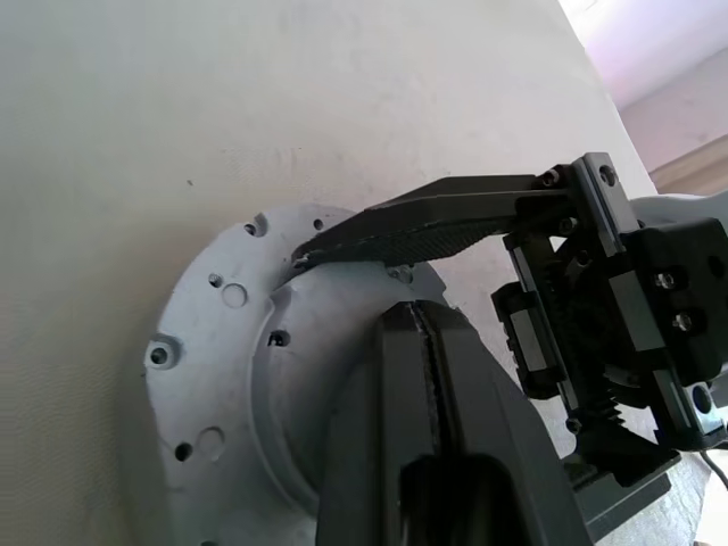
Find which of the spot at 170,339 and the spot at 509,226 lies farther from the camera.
the spot at 509,226

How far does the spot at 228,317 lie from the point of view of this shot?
about 10.1 cm

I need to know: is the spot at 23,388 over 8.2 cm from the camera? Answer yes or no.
yes

